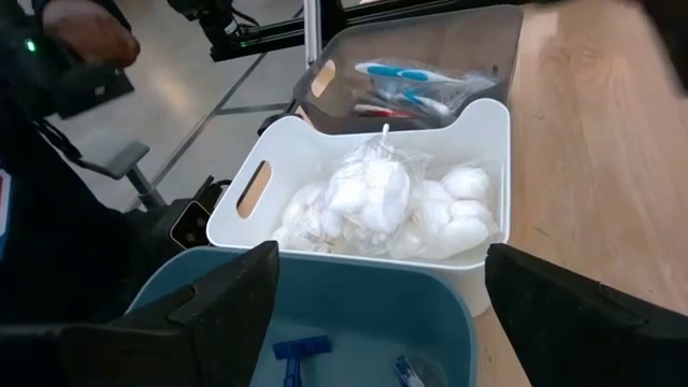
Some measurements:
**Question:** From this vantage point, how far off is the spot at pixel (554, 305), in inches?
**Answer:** The camera is 2.9 inches from the spot at pixel (554, 305).

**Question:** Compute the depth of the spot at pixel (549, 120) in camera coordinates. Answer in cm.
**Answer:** About 31.9 centimeters from the camera.

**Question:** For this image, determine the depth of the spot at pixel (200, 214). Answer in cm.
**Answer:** 33.5 centimeters.

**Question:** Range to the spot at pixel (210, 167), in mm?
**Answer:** 1993 millimeters, roughly.

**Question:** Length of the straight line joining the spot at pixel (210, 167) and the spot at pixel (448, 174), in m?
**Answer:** About 1.935 meters.

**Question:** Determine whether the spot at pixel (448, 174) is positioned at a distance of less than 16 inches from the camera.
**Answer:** yep

